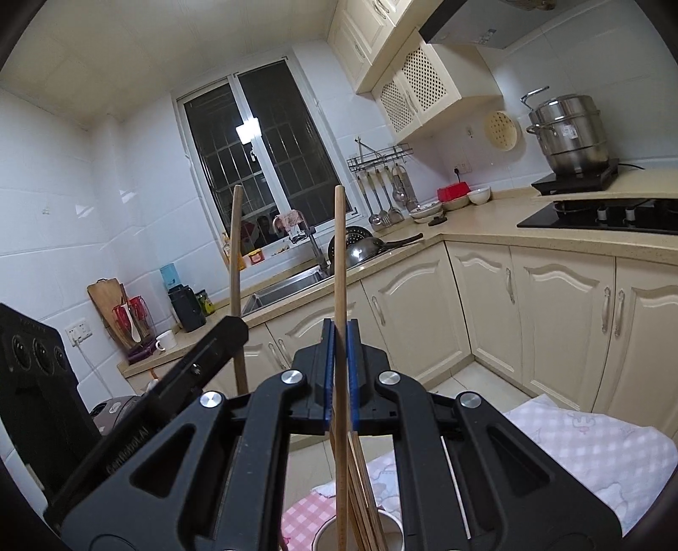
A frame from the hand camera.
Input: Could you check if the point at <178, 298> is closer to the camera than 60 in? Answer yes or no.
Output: Yes
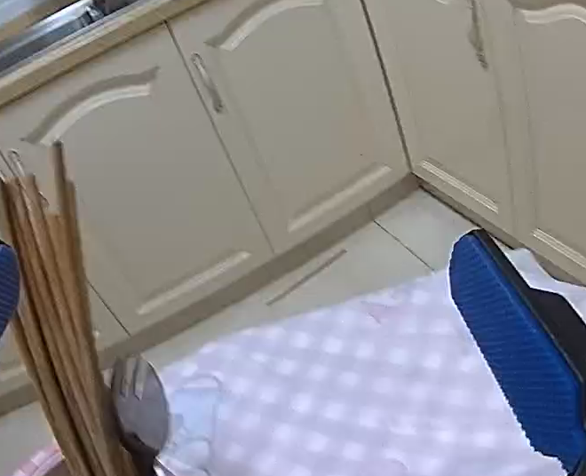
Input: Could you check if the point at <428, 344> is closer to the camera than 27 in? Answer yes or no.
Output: Yes
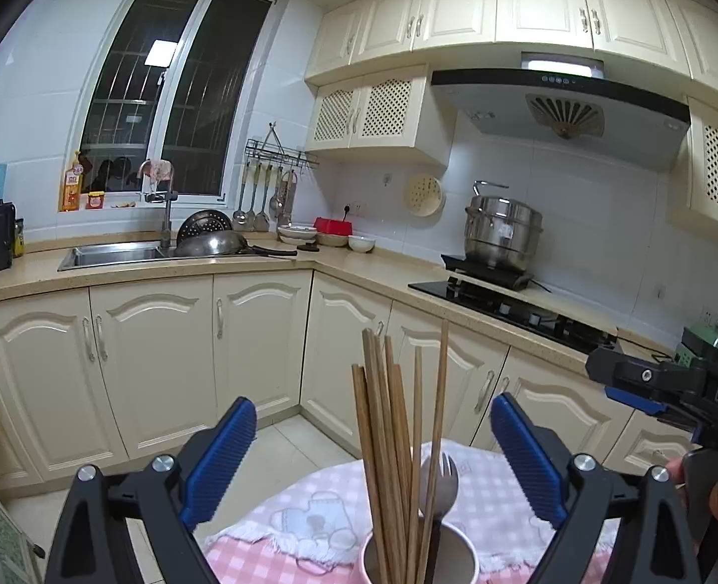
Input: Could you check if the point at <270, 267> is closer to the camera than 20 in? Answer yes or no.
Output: No
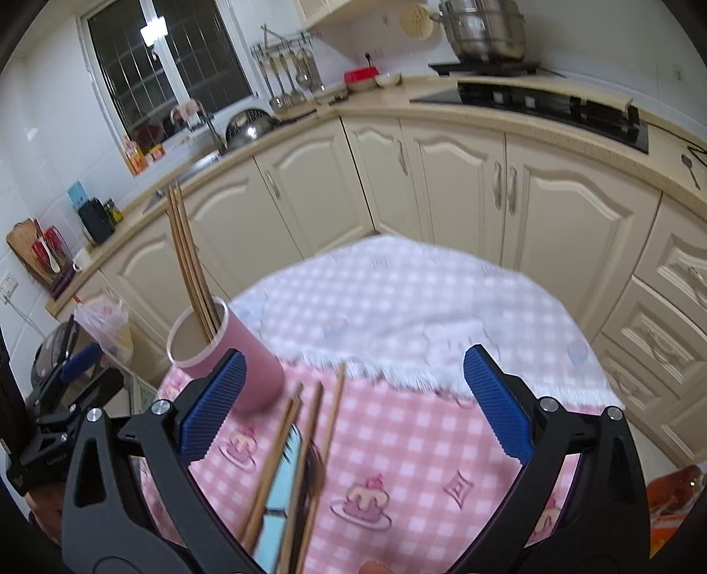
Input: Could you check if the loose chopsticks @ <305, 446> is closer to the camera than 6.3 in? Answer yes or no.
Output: No
